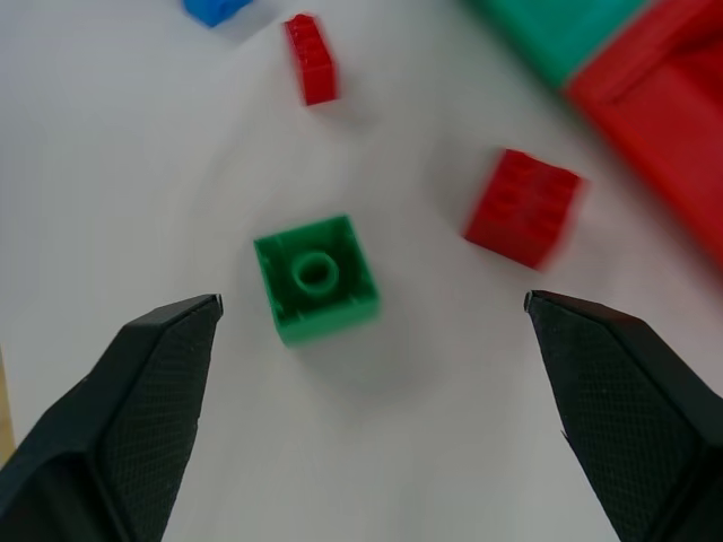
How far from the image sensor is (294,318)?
0.462 ft

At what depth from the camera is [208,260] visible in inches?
6.90

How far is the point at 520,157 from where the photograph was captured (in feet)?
0.551

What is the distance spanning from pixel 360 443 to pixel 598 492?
0.269 ft

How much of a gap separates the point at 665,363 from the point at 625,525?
0.086 ft

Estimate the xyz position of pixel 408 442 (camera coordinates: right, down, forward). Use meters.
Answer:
(0.017, 0.056, 0.145)

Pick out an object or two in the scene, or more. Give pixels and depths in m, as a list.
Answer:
- green block (315, 278): 0.150 m

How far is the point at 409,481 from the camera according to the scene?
0.461ft

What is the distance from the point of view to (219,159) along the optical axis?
197 millimetres

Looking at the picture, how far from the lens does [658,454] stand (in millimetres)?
62

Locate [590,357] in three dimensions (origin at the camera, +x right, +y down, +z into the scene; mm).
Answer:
(41, 16, 78)

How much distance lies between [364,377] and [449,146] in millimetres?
107

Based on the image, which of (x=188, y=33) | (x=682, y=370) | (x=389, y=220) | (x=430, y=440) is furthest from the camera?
(x=188, y=33)

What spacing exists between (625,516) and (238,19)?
0.843ft

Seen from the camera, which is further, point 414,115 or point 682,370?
point 414,115

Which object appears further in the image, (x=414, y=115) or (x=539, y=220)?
(x=414, y=115)

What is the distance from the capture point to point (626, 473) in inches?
2.70

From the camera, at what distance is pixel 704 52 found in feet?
0.478
